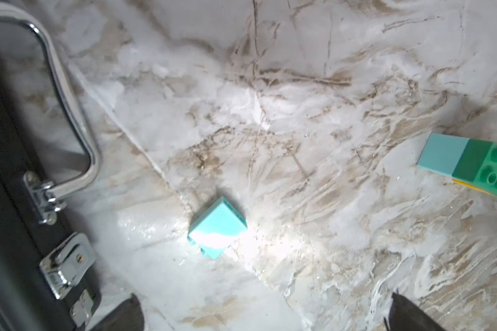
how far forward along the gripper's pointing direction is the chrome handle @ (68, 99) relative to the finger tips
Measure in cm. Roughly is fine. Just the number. 12
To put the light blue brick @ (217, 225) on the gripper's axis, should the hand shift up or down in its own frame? down
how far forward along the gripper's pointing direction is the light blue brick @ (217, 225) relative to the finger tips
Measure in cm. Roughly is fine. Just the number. 10
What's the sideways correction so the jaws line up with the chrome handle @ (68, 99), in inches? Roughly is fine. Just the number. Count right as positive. -5
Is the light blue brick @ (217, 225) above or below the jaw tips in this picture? above
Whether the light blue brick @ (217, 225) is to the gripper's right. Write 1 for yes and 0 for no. 0
